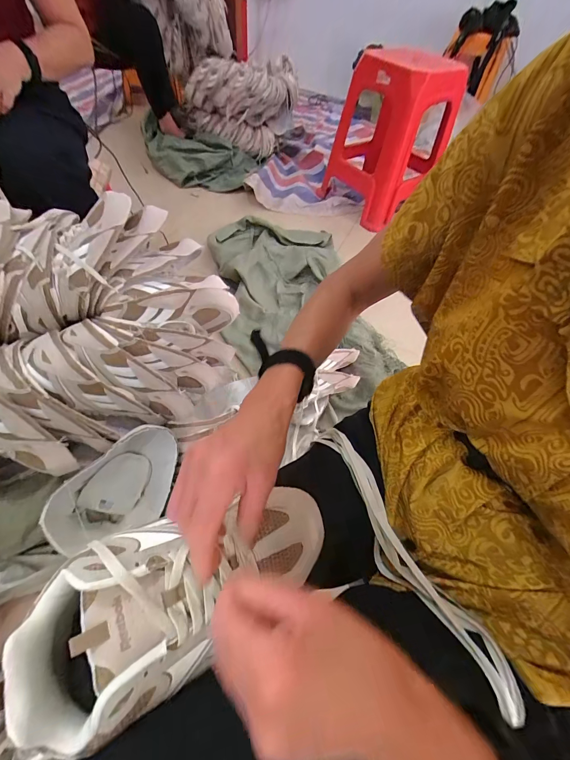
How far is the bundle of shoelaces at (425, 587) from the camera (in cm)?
31.2
